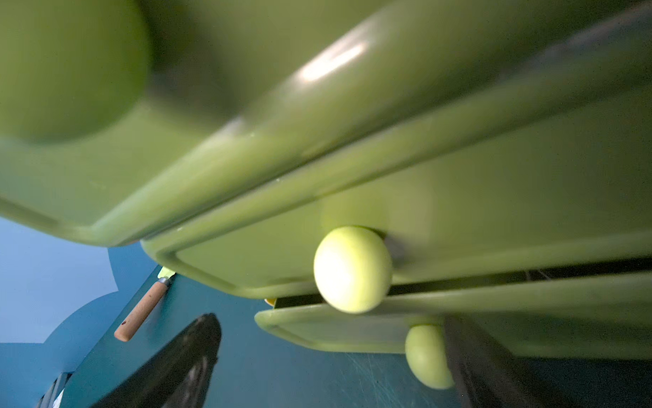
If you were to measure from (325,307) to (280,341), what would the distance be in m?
0.140

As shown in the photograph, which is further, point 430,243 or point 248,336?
point 248,336

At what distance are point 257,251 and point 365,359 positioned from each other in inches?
4.98

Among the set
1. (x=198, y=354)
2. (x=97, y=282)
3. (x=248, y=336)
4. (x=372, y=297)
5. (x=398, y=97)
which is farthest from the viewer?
(x=97, y=282)

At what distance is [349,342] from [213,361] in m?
0.079

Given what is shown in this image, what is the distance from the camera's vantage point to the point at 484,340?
0.079m

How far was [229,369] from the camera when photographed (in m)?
0.234

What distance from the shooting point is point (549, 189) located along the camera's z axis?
51 millimetres

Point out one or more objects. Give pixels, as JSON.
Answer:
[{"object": "bottom drawer", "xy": [334, 333]}]

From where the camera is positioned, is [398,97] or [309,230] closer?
[398,97]

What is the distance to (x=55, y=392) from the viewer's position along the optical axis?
17.71 inches

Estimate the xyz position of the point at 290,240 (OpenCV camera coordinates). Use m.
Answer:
(-0.012, 0.011, 0.080)

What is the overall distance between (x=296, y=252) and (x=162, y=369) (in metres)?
0.047

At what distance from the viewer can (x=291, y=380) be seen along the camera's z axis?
0.628 ft

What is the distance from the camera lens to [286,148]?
0.047 meters

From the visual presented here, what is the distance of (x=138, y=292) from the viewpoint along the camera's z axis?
497mm

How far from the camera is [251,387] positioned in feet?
0.685

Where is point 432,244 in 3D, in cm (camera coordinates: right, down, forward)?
(3.1, 1.1, 7.1)
